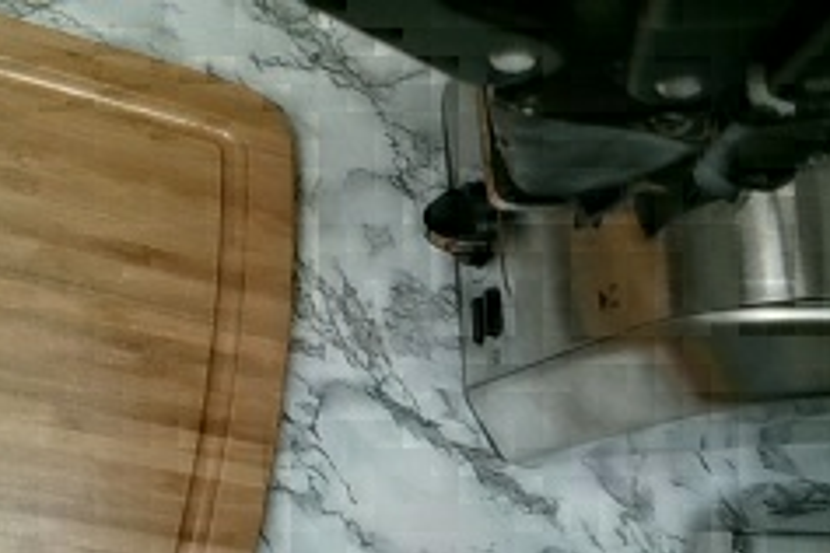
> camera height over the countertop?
roughly 38.9 centimetres
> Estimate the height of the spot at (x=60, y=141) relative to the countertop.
roughly 1.8 centimetres
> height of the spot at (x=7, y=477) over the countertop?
roughly 1.7 centimetres
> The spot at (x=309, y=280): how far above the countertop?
roughly 0.0 centimetres
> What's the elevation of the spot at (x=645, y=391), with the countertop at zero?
roughly 14.1 centimetres
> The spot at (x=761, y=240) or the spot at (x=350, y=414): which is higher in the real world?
the spot at (x=761, y=240)
